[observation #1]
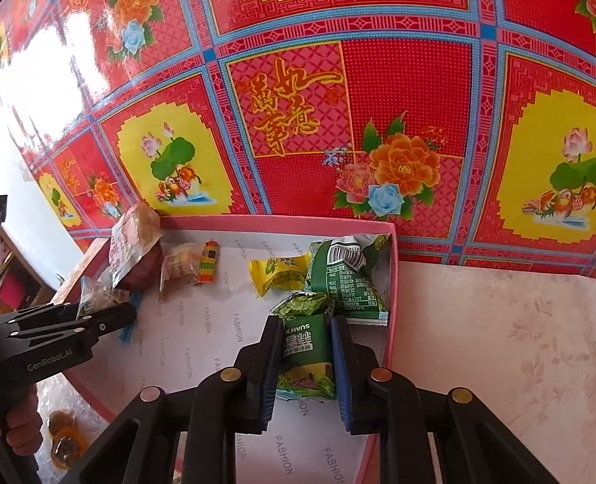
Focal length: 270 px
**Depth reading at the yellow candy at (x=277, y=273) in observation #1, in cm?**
17.1 cm

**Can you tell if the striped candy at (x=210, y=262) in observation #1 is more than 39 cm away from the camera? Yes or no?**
no

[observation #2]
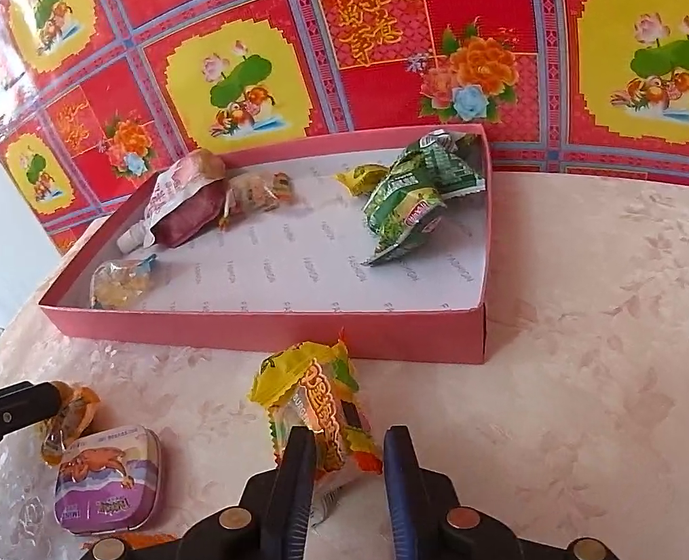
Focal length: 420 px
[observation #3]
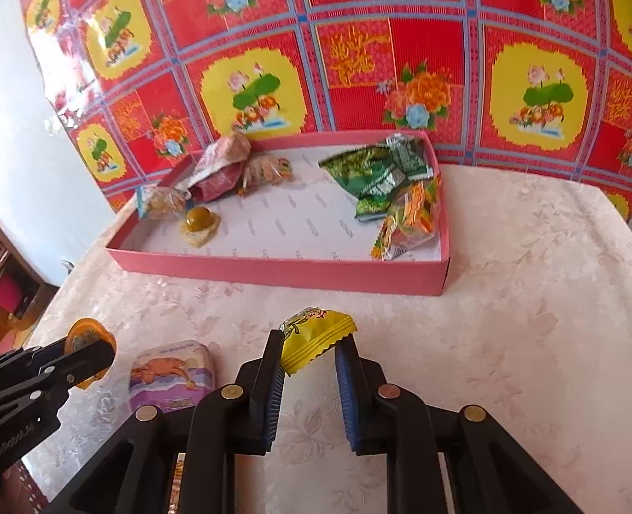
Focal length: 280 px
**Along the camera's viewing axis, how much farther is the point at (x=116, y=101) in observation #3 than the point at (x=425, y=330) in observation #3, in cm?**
11.9 cm

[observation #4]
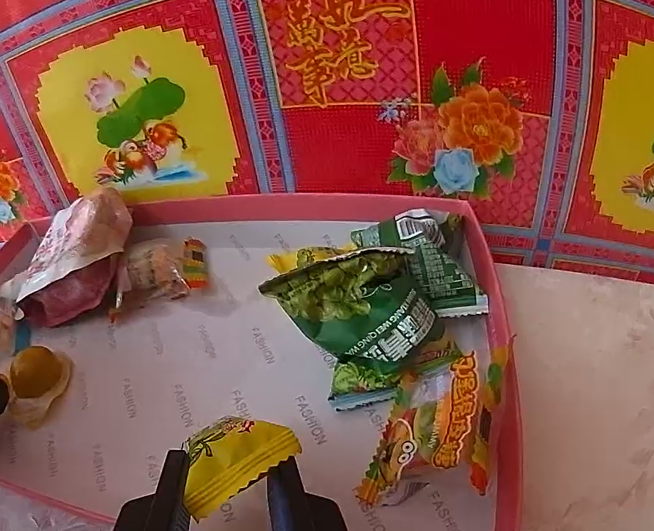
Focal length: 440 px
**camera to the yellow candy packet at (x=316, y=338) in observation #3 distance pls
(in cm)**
10.2 cm

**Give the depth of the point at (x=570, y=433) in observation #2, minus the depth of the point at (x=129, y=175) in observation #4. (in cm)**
-10.4 cm

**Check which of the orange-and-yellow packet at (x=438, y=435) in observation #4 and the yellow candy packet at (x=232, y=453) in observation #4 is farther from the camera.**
the orange-and-yellow packet

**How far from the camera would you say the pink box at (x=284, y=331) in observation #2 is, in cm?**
17.0 cm

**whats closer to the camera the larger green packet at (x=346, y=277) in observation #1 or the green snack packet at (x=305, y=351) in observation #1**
the green snack packet

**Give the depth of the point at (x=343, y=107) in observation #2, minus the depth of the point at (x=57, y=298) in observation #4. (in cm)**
8.4 cm

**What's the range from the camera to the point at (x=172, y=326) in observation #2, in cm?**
19.3 cm

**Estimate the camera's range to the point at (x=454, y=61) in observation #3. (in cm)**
18.1 cm

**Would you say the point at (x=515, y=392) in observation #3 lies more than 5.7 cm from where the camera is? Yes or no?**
yes

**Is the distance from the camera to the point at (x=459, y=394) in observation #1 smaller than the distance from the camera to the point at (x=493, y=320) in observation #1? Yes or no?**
yes

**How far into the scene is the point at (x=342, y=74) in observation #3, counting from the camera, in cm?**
22.1 cm

